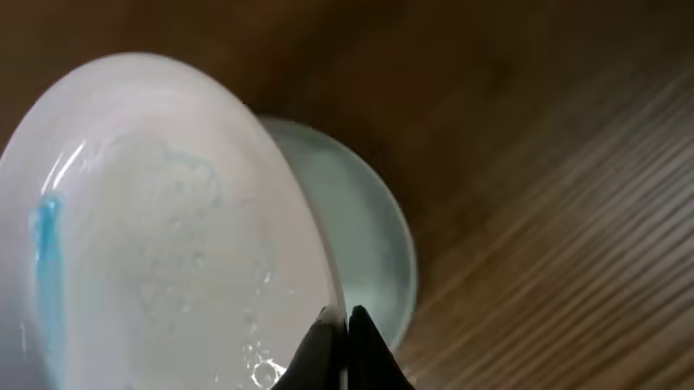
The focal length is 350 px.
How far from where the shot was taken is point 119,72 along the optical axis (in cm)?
11.8

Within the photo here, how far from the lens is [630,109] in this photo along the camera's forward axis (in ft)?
0.64

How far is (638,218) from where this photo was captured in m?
0.20

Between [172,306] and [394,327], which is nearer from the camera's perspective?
[172,306]

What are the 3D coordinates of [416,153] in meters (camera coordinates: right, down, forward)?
(0.045, -0.025, 0.216)

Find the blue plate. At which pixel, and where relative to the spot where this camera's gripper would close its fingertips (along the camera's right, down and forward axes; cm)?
(373, 249), offset (1.9, 0.1, 13.3)

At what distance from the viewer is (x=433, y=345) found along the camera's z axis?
0.23m

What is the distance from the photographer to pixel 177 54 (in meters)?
0.23

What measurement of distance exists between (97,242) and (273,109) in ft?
0.41

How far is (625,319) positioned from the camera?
0.21 metres

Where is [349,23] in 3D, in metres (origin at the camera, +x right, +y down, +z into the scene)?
(0.004, -0.103, 0.212)

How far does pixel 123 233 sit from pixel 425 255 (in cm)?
16.5

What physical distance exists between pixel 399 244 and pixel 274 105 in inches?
4.69

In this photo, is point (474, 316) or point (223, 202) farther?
point (474, 316)

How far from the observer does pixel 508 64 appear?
202 millimetres

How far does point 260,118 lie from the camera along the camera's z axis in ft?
0.74
